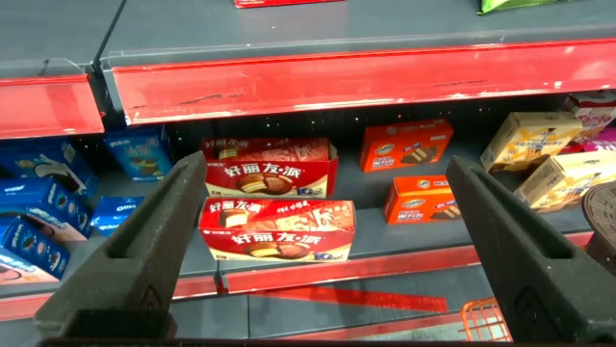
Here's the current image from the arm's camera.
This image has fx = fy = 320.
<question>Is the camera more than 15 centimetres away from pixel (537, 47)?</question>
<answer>yes</answer>
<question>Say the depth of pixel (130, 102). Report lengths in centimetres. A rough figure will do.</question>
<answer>23 centimetres</answer>
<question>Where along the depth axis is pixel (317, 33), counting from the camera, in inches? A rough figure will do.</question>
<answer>10 inches</answer>
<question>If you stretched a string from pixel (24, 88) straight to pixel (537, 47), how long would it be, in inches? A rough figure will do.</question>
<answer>15 inches</answer>
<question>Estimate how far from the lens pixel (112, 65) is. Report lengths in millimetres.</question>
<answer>226 millimetres</answer>
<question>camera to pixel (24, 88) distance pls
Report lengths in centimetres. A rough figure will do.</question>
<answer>22 centimetres</answer>
